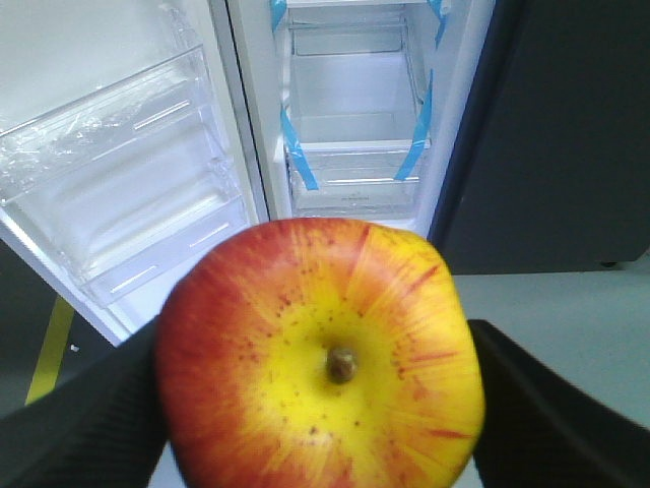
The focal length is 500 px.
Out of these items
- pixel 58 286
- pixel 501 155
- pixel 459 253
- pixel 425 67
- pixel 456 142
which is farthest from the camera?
pixel 459 253

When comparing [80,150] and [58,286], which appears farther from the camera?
[58,286]

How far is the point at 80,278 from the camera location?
769 mm

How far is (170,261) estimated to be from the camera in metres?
0.807

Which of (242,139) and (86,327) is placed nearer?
(242,139)

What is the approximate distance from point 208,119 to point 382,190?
0.517m

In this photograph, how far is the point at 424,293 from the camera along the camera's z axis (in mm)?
98

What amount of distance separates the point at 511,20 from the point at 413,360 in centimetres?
69.4

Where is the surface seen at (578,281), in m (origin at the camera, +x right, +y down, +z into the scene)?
(0.611, 0.128, 1.216)

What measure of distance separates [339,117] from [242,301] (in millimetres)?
1275

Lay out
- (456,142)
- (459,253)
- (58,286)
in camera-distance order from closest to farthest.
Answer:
(58,286) < (456,142) < (459,253)

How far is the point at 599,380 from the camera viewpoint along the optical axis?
3.550 feet

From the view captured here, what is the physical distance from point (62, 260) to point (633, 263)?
1.245 meters

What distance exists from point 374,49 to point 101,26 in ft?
2.562

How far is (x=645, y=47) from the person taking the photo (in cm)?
67.9

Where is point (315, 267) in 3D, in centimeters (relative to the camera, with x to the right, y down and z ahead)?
(-0.2, 0.8, 9.8)

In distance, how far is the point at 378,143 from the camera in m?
1.003

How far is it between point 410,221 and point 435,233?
7.4 cm

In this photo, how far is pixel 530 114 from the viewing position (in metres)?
0.782

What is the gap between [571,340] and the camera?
3.717 ft

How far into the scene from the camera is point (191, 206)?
83.3cm

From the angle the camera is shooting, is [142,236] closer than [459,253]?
Yes

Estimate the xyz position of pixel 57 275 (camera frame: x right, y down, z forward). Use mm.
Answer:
(-384, 68, 728)
